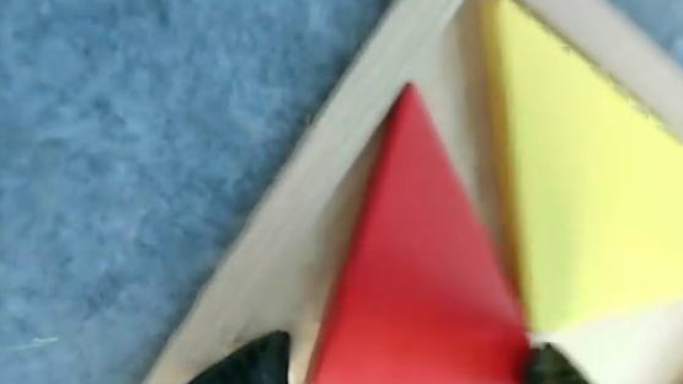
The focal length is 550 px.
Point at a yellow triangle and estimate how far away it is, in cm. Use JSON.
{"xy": [607, 195], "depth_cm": 11.5}
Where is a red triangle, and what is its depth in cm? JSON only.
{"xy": [425, 347], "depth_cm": 11.7}
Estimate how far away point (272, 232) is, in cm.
11.1
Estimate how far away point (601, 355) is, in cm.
13.5
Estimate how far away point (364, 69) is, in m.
0.103
